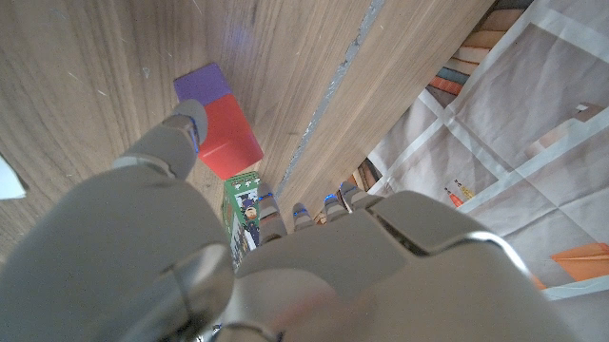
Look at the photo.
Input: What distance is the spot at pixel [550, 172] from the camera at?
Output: About 31.1 centimetres.
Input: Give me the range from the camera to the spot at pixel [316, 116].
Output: Close to 32.2 centimetres.
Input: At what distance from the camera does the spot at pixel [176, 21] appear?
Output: Roughly 15.4 centimetres.
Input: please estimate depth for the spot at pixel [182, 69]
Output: Depth: 17.9 centimetres.
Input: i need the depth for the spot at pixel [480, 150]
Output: 38.0 centimetres, roughly.
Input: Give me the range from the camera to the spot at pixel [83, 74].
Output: Looks like 15.0 centimetres.
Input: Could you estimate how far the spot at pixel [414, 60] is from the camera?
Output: The spot at pixel [414, 60] sits about 34.2 centimetres away.
